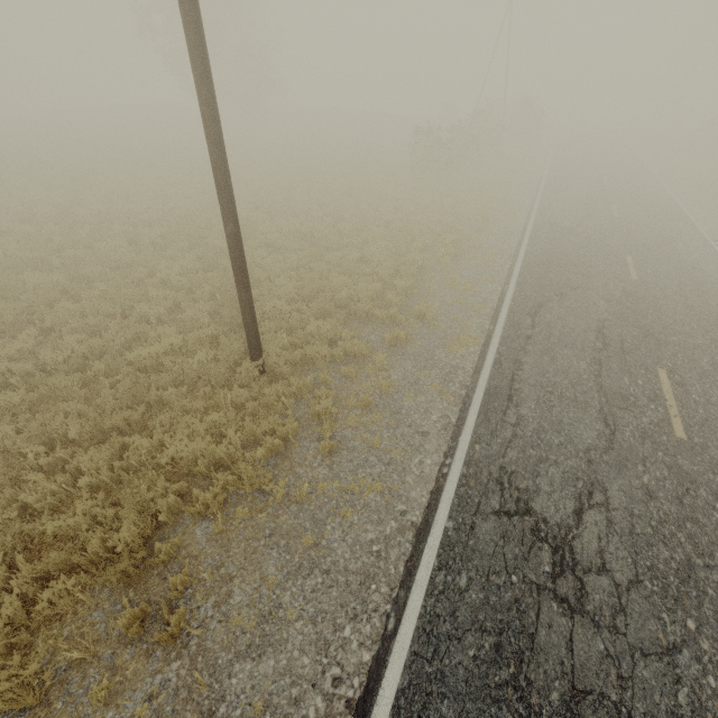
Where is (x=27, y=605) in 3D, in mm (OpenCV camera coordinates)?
(-4325, 3213, 4684)

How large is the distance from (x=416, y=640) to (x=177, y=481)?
437cm

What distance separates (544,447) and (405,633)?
12.9 feet

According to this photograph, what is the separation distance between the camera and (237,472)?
5.70m

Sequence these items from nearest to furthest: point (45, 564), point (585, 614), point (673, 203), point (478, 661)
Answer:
point (478, 661) < point (585, 614) < point (45, 564) < point (673, 203)

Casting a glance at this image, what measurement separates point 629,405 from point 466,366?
10.8ft

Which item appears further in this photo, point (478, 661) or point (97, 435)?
point (97, 435)

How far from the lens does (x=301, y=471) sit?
616 centimetres

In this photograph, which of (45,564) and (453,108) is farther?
(453,108)

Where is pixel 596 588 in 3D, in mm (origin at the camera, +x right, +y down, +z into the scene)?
(3103, 3001, 4695)

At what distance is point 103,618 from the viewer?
4473 millimetres

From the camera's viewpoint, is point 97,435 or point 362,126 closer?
point 97,435

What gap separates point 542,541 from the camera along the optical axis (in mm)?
5172

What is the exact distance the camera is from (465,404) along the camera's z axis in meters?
7.43

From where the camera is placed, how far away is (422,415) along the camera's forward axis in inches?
285

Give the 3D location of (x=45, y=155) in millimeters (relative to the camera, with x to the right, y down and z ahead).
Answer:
(-19434, -12620, 22250)

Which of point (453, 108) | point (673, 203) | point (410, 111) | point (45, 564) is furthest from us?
point (410, 111)

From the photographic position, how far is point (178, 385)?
7910 mm

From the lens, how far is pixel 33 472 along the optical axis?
605cm

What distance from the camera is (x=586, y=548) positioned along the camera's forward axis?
5.10m

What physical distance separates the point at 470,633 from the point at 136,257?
1288cm

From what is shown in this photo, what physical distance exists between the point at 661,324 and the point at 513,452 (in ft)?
22.9
